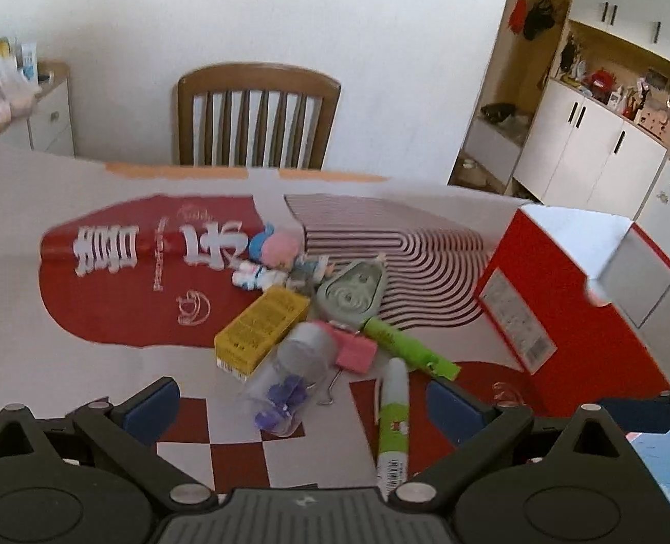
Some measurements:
> For this image, determine the depth of the surface at (601, 365). Answer in a sentence.
I'd say 0.236 meters.
> Compute the norm of the vector from the surface at (601, 365) to the surface at (613, 342). Answer in a sentence.
I get 0.021 meters.
> need distance the surface at (292, 331) to the surface at (499, 154)
Tell me briefly.
2.847 meters
> Relative to the camera, is the surface at (292, 331) nearer than the surface at (468, 88)?
Yes
> From the camera's point of view, is the surface at (318, 205) more than 1.1 meters away?
No
